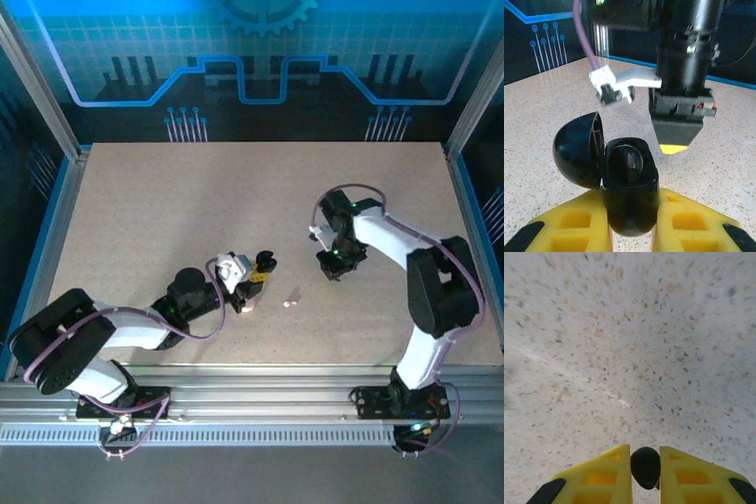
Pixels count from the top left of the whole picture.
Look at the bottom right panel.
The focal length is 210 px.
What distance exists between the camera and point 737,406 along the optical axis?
0.111 meters

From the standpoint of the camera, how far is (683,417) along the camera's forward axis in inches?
4.66

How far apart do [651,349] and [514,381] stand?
3.22 inches

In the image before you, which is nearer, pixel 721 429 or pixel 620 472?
pixel 620 472

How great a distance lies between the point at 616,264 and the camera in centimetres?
9.2

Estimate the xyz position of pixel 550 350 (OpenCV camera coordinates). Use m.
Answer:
(-0.042, -0.015, 0.112)

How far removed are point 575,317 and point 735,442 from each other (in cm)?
11.6

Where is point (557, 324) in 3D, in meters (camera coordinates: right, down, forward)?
(-0.036, -0.027, 0.106)

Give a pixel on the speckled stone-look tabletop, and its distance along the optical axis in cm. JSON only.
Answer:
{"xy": [658, 331], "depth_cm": 10.1}

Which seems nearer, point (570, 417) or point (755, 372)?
point (755, 372)

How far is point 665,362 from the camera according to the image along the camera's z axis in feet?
0.350

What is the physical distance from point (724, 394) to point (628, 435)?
0.205 ft

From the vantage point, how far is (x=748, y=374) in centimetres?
10.3

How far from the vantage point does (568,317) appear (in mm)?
104

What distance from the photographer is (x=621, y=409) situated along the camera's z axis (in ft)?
0.399

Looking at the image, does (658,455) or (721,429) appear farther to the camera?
(721,429)

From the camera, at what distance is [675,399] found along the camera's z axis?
11.5cm

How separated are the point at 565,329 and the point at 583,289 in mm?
22
